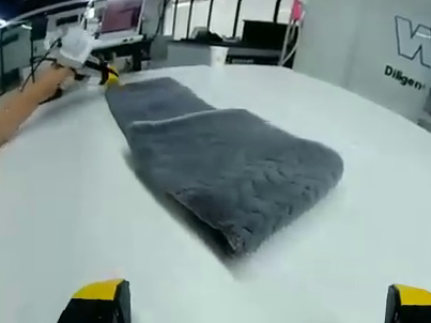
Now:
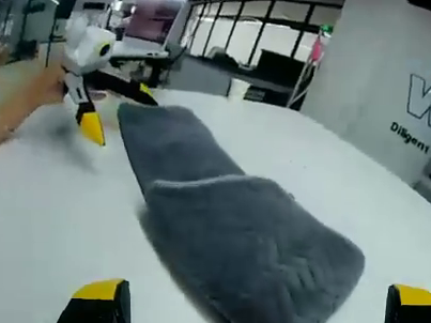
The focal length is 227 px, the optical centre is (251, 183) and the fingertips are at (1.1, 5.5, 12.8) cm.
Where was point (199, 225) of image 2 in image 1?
[170, 146]
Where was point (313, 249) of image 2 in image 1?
[284, 154]
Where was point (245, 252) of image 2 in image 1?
[213, 161]
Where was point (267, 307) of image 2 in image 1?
[226, 195]
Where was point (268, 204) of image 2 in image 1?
[238, 125]
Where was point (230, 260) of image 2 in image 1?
[198, 168]
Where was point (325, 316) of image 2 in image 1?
[296, 205]
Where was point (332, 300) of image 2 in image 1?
[301, 189]
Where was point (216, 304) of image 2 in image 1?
[178, 197]
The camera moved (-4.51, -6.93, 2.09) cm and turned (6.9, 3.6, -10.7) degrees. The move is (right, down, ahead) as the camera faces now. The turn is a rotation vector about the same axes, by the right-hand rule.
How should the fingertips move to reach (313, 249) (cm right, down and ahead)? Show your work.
Same point in image 1: (284, 154)
Lens distortion: too large to triangulate
Depth ≈ 23.2 cm
Right of the camera ≈ 6.8 cm
Down from the camera ≈ 7.2 cm
From the fingertips = (right, down, depth) − fingertips = (6.8, 7.2, 23.2) − (1.1, 5.5, 12.8) = (5.7, 1.7, 10.4) cm
Would the fingertips close on that exact spot? no
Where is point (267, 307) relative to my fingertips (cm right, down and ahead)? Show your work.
Same point in image 1: (226, 195)
Lens distortion: too large to triangulate
Depth ≈ 15.3 cm
Right of the camera ≈ 1.3 cm
Down from the camera ≈ 9.4 cm
From the fingertips = (right, down, depth) − fingertips = (1.3, 9.4, 15.3) − (1.1, 5.5, 12.8) = (0.2, 3.9, 2.5) cm
Would the fingertips close on that exact spot? no
